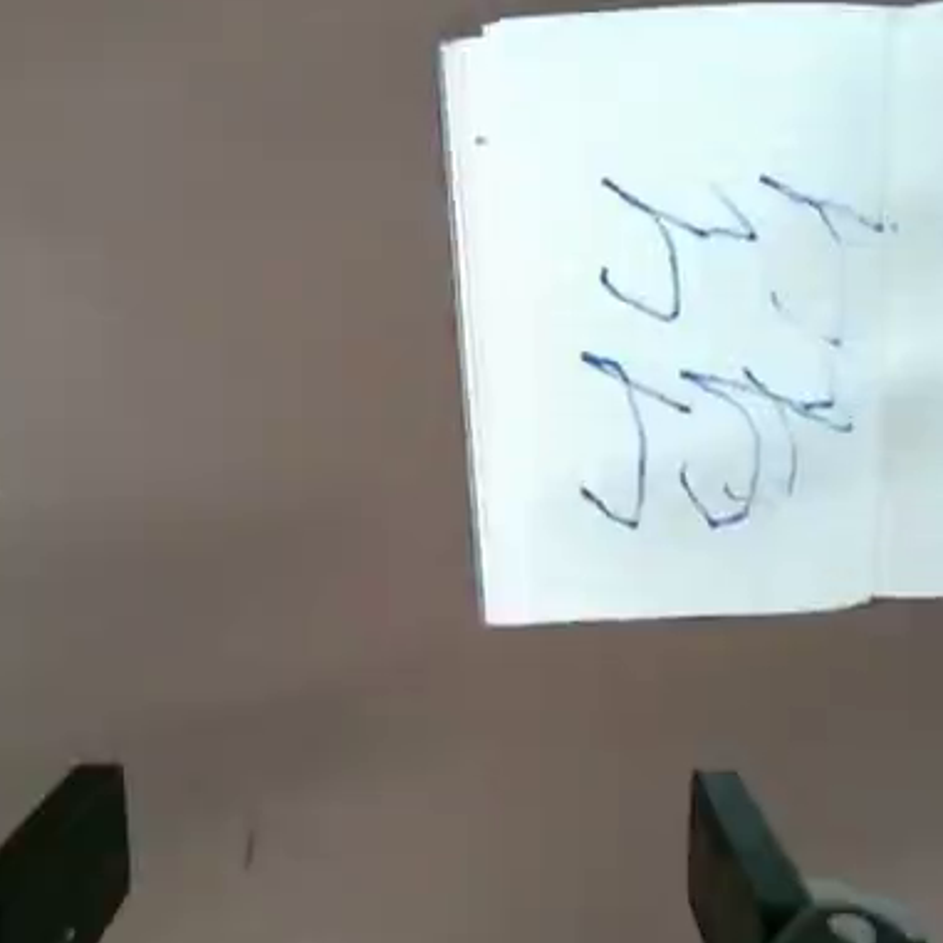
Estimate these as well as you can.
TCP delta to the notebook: Right 141 mm, then up 86 mm, then forward 195 mm.
